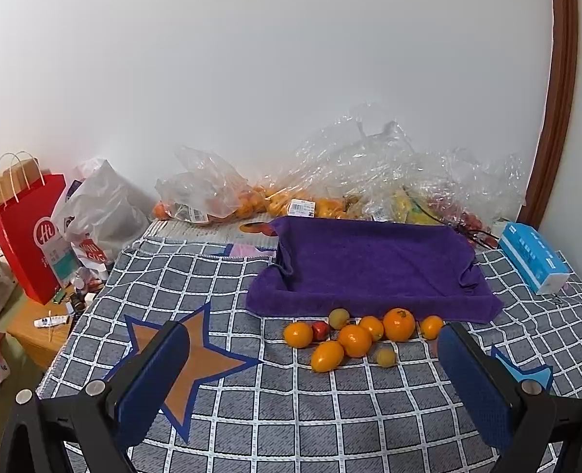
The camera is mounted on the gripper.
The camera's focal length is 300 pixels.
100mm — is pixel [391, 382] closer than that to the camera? no
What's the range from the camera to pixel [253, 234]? roughly 562mm
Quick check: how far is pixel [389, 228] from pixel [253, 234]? roughly 256mm
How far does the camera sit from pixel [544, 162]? roughly 565mm
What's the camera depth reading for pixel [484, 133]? roughly 584mm
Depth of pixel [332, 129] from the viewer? roughly 538mm
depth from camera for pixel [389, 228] roughly 538mm
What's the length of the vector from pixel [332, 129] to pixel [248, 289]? roughly 333mm
